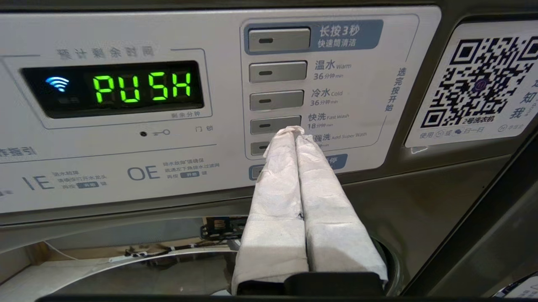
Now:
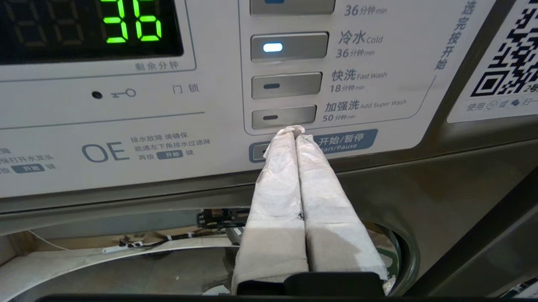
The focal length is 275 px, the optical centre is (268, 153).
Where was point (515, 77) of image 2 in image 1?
[453, 113]
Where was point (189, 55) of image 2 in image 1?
[208, 107]
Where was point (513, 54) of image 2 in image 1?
[447, 98]
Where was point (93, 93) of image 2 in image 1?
[141, 132]
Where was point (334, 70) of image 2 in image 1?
[310, 114]
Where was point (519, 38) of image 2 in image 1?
[448, 87]
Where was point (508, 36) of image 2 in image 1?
[440, 85]
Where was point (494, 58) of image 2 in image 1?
[433, 100]
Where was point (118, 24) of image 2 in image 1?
[162, 89]
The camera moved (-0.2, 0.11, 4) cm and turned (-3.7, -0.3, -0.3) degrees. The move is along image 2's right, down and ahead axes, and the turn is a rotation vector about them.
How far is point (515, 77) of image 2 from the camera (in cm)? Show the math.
Match in image 1: (453, 113)
Lens distortion: small
Corrected for the turn = (453, 113) rotated by (3.7, 0.3, 0.3) degrees = (458, 95)
Shift in x = 458 - 515 = -57 px
Pixels from centre = 458 - 268 = 190 px
Depth = (focal length * move right - pixels from centre * move ahead) / shift = (275 * (-0.2) - 190 * 4) / (-57) = (-55 - 760) / (-57) = -815 / (-57) = 14.3 cm
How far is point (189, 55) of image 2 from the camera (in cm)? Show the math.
Match in image 1: (208, 107)
Lens distortion: small
Corrected for the turn = (208, 107) rotated by (3.7, 0.3, 0.3) degrees = (209, 88)
Shift in y = 88 - 55 = 33 px
Pixels from centre = 88 - 153 = -65 px
Depth = (focal length * move down - pixels from centre * move ahead) / shift = (275 * 0.11 - (-65) * 4) / 33 = (30.25 - (-260)) / 33 = 290.25 / 33 = 8.8 cm
